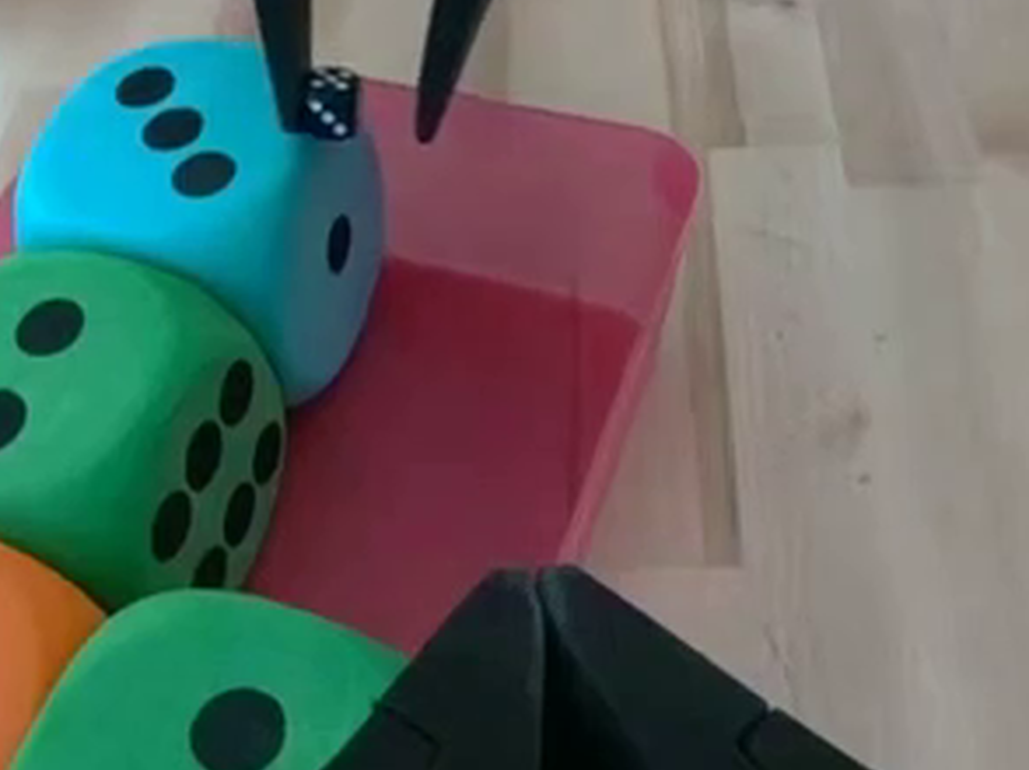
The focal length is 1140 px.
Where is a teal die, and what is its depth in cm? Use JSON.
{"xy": [169, 176], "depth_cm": 29.1}
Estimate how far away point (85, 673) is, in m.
0.213
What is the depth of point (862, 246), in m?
0.354
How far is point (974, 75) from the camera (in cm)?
38.8
